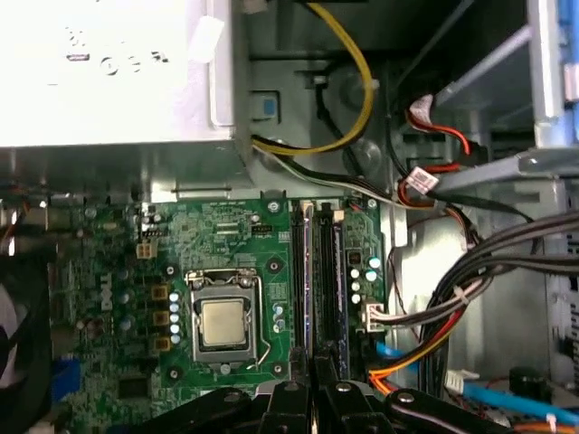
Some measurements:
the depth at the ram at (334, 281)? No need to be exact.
Estimated at 25 cm.

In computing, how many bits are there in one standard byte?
Eight bits

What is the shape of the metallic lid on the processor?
The metallic lid on the processor is roughly square.

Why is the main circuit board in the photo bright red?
The main circuit board is not red; it is green.

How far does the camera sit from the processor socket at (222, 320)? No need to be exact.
Estimated at 25 cm.

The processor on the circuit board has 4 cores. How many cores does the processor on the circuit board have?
4 cores

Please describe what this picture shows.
The picture shows the inside of an open computer case, with a circuit board, a processor, memory modules, a large metal box and bundled cables, while a dark gripper is visible at the bottom edge.

